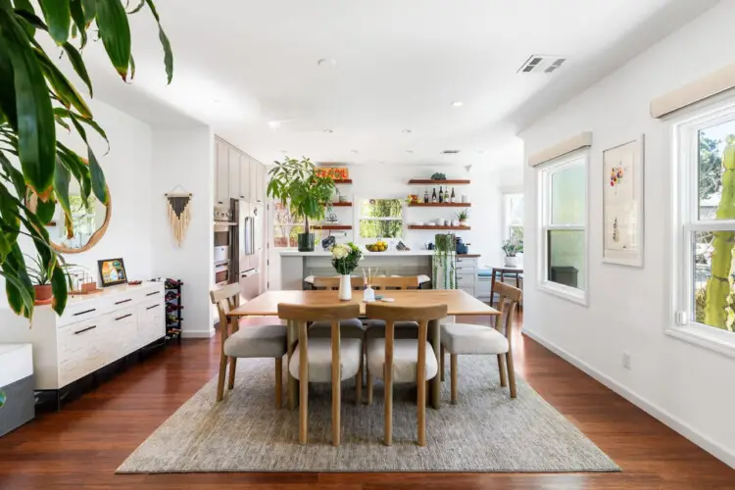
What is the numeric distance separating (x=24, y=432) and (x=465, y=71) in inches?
152

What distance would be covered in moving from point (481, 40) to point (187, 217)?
3.62 m

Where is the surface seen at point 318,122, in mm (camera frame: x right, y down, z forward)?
(-557, -1385, 4613)

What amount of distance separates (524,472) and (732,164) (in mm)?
2057

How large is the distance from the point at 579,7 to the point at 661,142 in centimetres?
106

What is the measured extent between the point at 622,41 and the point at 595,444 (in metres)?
2.53

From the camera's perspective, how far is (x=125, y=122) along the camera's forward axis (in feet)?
13.9

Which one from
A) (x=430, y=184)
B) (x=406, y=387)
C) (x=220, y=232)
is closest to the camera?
(x=406, y=387)

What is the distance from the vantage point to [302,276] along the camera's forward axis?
5664mm

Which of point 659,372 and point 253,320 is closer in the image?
point 659,372

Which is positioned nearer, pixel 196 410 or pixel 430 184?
pixel 196 410

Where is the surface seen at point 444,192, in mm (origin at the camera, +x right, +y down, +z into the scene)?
(1455, -992, 7750)

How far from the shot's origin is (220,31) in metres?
2.55

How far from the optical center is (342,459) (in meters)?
2.20

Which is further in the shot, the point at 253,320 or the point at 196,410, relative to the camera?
the point at 253,320

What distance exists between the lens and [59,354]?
2832 millimetres

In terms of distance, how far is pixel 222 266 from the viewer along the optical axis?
5258 millimetres

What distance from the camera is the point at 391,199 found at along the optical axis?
7.85 m

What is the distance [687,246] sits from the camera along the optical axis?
253 centimetres

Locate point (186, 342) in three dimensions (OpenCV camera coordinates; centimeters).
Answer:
(-204, 110, 462)

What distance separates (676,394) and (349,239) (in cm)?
590

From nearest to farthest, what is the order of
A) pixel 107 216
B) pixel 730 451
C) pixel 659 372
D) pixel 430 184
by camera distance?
pixel 730 451 < pixel 659 372 < pixel 107 216 < pixel 430 184

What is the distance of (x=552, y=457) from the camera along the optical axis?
87.9 inches
